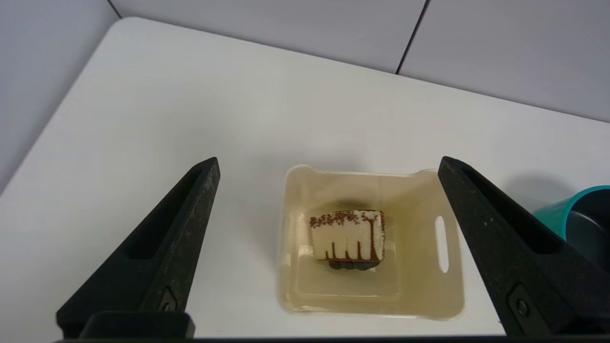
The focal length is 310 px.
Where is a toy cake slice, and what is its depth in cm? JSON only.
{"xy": [348, 236], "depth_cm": 27.5}
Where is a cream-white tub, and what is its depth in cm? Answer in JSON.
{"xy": [428, 291], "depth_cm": 26.7}
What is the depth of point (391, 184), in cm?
26.6
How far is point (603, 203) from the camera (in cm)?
29.6
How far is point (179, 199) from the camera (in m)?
0.097
